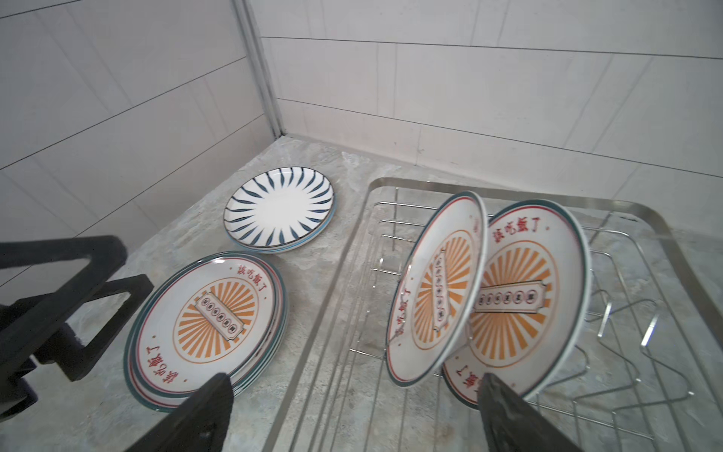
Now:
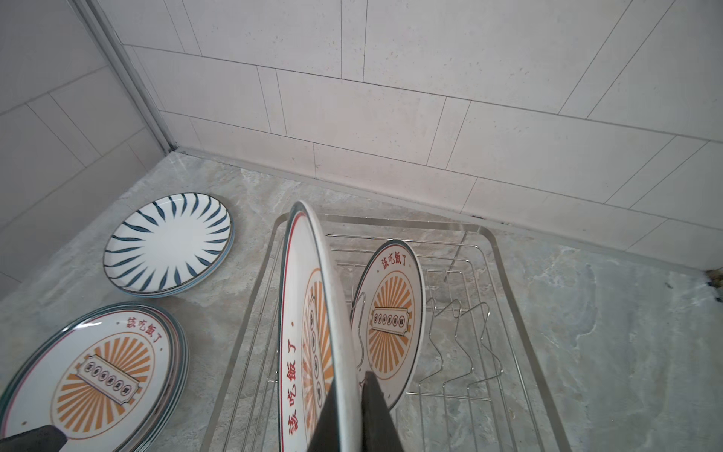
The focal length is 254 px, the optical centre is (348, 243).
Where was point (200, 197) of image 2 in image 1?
[306, 171]
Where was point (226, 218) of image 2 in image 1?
[329, 191]
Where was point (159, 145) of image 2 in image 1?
[271, 131]
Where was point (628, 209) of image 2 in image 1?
out of view
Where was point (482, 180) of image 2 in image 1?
[648, 169]
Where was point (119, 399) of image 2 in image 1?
[226, 335]
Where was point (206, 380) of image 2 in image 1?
[301, 338]
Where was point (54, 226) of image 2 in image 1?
[189, 188]
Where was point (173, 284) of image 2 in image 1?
[278, 243]
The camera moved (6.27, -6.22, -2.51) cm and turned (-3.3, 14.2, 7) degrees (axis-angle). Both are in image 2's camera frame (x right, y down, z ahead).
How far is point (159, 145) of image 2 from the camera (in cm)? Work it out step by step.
Same point in image 1: (271, 131)
Lens distortion: small, but non-square pixels can throw off triangulation
Estimated depth ≈ 65.0 cm
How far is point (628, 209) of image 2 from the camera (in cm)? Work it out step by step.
Same point in image 1: out of view, so can't triangulate
Estimated depth ≈ 43.8 cm
